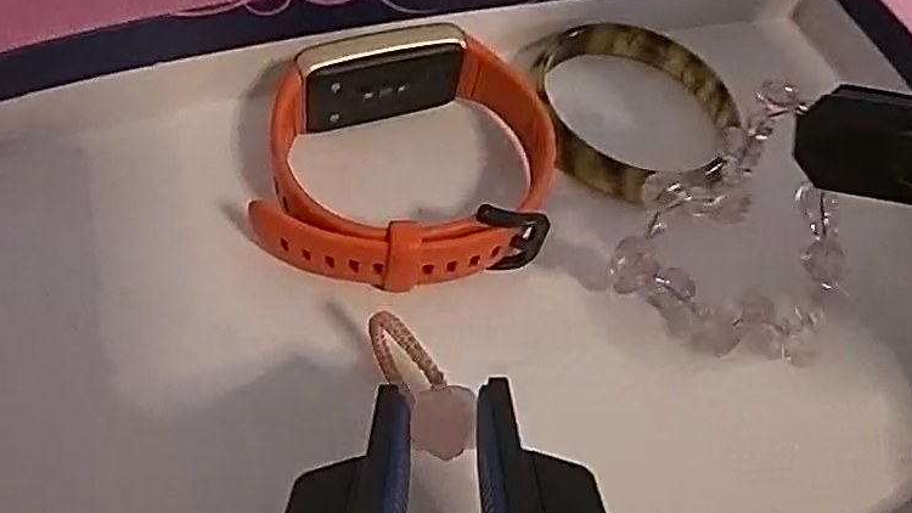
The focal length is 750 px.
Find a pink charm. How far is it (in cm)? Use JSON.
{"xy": [446, 409], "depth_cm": 14.2}
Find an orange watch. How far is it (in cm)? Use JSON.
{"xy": [359, 79], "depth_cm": 17.5}
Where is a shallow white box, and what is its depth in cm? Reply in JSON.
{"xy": [82, 387], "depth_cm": 13.9}
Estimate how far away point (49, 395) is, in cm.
13.6
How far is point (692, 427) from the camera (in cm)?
15.1
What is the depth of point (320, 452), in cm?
13.9
